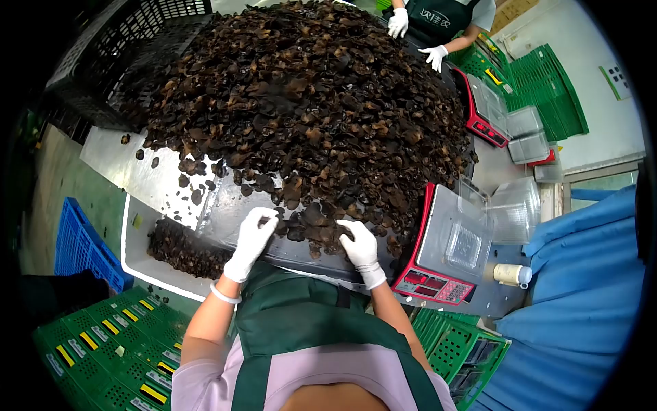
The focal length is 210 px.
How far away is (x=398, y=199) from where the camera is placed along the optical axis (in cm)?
52.7

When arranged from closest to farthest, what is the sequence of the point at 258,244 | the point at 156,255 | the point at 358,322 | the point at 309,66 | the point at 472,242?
the point at 358,322, the point at 258,244, the point at 309,66, the point at 472,242, the point at 156,255

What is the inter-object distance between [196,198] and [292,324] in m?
0.41

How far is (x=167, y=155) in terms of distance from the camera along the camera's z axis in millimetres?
446

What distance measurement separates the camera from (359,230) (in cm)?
47.1

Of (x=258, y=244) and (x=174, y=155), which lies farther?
(x=174, y=155)

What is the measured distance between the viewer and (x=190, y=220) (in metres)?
0.46

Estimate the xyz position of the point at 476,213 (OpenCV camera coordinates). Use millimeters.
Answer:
(441, 10, 520)

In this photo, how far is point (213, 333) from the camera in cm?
29.8

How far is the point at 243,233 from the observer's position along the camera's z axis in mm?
403

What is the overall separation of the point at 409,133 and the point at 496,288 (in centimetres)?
78.8

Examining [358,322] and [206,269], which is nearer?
[358,322]

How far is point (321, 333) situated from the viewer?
8.54 inches

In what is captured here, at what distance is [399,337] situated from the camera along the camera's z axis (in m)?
0.26

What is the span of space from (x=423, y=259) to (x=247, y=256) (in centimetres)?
39.9

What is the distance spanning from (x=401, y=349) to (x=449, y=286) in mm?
406

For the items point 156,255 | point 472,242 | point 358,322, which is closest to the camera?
point 358,322

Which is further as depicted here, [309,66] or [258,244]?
[309,66]

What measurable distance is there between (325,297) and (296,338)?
0.18 metres

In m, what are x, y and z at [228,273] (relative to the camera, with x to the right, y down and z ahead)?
(-0.194, 0.120, 0.359)

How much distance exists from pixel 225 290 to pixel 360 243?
0.983ft

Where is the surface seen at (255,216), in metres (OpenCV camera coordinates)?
(-0.152, 0.012, 0.413)

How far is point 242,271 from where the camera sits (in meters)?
0.37
